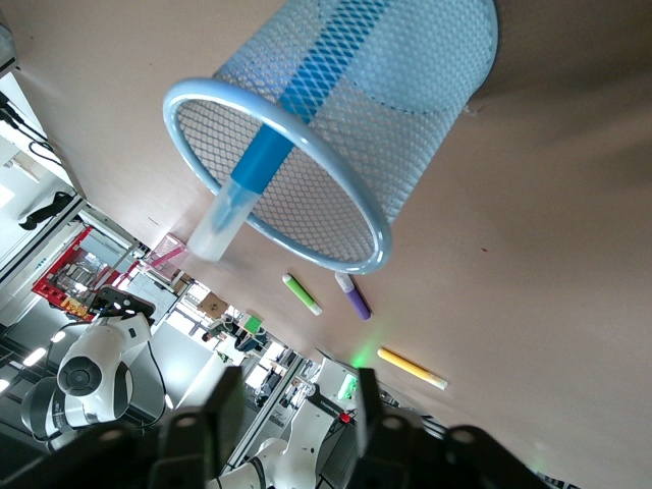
[request] Quick one: the point at 388,137 or the point at 50,113, which is farther out from the camera?
[reply] the point at 50,113
[request] Report the depth value at the blue marker located at 261,161. In metres, please.
[reply] 0.127 m
[request] Between the point at 208,149 and the blue marker located at 261,161, how far is it (metres)?
[reply] 0.033 m
[request] The point at 341,329 or the point at 541,60: which one is farther away from the camera?
[reply] the point at 341,329
[request] Depth check: which is nearer the camera, the point at 84,119 or the point at 208,149?
[reply] the point at 208,149
[request] How far is the point at 112,377 from me, looking through this camera (metres)?
[reply] 0.613 m
[request] what is distance between the point at 541,60 and the point at 50,113
In metres, please.
[reply] 0.791 m
